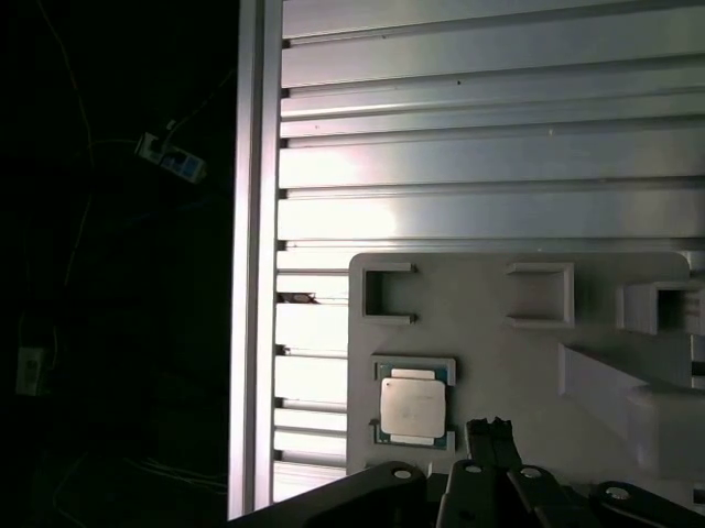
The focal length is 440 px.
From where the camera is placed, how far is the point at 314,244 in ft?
1.046

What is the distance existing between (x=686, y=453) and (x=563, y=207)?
17.5cm

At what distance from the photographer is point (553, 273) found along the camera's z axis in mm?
258

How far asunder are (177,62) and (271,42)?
1.228m

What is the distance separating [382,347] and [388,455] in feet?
0.233

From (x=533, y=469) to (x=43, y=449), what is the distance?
178.2cm

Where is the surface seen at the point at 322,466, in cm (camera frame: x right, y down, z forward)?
(-2.0, 13.7, 30.7)

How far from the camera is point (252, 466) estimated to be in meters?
0.317

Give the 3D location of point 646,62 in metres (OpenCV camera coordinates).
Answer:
(0.187, -0.134, 0.274)

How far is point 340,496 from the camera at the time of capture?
92 millimetres

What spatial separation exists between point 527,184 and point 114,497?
1572 millimetres

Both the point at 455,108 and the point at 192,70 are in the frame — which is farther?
the point at 192,70

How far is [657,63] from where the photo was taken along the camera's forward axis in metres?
0.273

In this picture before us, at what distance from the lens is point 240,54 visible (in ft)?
1.102

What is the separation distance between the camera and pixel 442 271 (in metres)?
0.291

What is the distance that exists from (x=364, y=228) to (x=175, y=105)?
1268 mm

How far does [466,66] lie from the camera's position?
29.9 cm

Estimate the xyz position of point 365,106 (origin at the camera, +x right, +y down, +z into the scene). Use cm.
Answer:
(1.0, -12.0, 31.4)

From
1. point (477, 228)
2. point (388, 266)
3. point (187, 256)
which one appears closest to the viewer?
point (388, 266)

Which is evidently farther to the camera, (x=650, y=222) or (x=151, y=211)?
(x=151, y=211)

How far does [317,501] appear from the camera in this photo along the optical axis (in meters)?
0.091

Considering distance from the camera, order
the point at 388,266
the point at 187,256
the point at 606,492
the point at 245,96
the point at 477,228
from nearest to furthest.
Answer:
1. the point at 606,492
2. the point at 388,266
3. the point at 477,228
4. the point at 245,96
5. the point at 187,256

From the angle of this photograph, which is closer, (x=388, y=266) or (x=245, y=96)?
(x=388, y=266)
